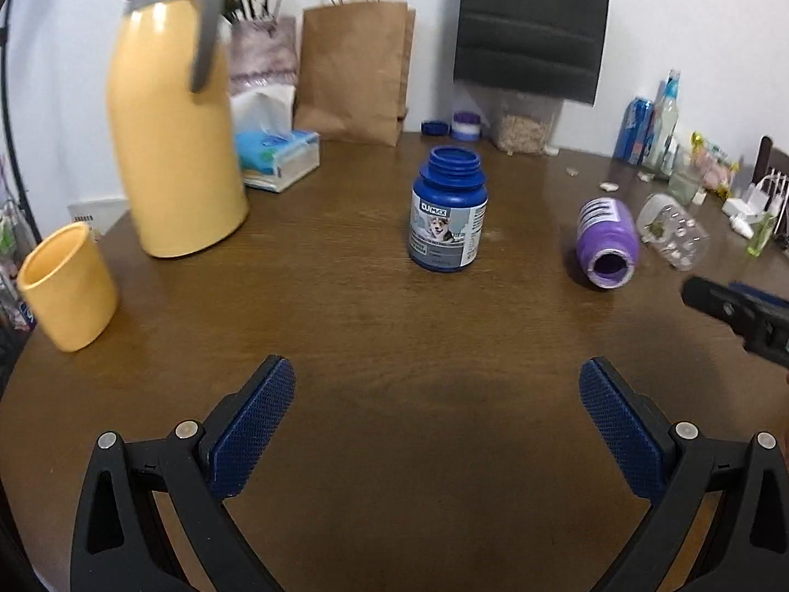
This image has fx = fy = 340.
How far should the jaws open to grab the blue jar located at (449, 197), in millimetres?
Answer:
59 mm
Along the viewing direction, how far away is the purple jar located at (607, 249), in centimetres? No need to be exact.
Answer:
27 cm
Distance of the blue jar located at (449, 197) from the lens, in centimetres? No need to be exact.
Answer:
26 cm
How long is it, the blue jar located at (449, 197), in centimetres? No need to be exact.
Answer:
11 cm
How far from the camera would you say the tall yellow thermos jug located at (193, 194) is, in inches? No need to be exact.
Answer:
10 in
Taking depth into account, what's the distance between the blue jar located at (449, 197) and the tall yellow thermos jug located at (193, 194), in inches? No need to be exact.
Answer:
9 in
